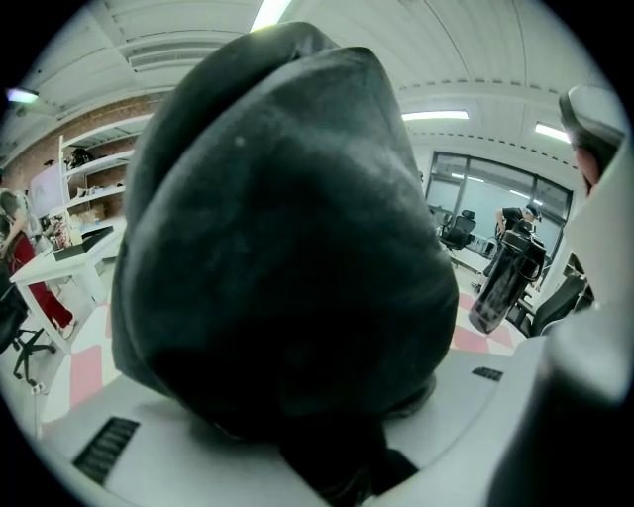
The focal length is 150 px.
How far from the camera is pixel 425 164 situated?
3114 millimetres

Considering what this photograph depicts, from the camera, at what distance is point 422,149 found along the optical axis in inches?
118.70

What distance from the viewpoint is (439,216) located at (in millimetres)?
3150
